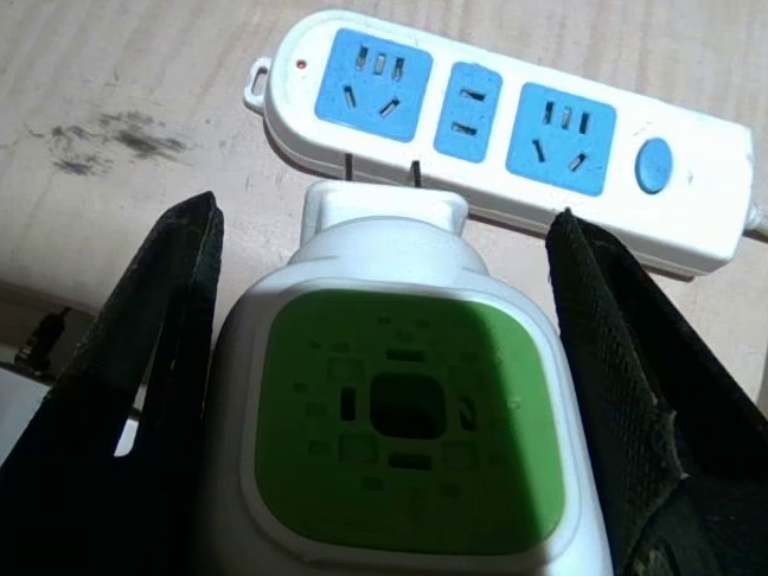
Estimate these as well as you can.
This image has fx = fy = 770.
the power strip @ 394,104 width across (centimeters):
5.6
